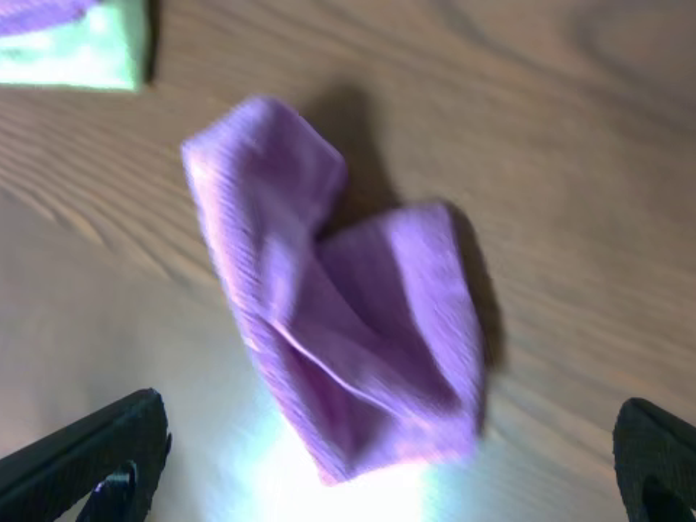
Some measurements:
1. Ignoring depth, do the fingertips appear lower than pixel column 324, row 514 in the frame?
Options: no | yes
no
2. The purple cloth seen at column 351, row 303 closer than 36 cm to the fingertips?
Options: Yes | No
Yes
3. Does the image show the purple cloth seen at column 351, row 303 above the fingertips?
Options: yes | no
yes
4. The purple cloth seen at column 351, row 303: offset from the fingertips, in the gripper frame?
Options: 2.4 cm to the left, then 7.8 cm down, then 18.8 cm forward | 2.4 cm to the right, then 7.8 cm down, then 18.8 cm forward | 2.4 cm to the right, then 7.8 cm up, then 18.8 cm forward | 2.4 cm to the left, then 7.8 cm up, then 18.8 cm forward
2.4 cm to the left, then 7.8 cm down, then 18.8 cm forward
